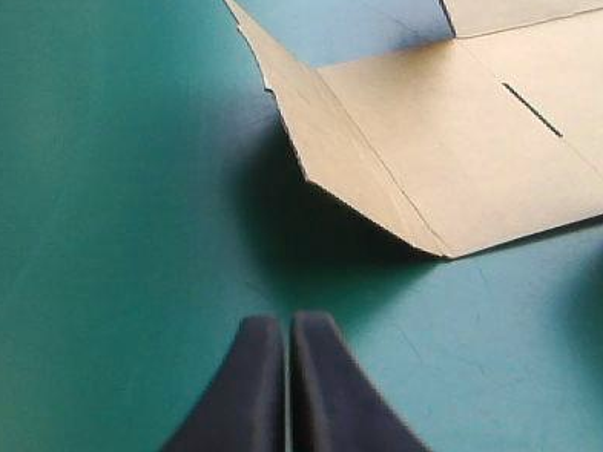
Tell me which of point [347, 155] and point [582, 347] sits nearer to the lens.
Point [582, 347]
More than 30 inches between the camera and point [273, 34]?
No
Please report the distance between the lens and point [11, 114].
17.9 inches
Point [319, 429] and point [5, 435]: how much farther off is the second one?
8.5 inches
